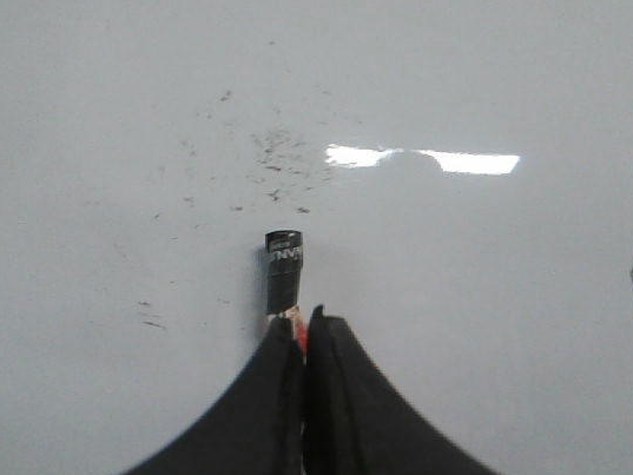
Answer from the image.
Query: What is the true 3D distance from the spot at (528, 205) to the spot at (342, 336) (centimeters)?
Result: 27.7 centimeters
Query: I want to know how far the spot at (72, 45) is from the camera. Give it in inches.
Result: 13.3 inches
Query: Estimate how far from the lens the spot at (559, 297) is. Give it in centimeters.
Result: 36.3 centimeters
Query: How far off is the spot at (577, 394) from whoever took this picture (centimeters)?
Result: 36.8 centimeters
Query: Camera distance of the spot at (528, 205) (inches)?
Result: 14.1 inches
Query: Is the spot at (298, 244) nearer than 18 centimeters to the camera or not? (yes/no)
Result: No
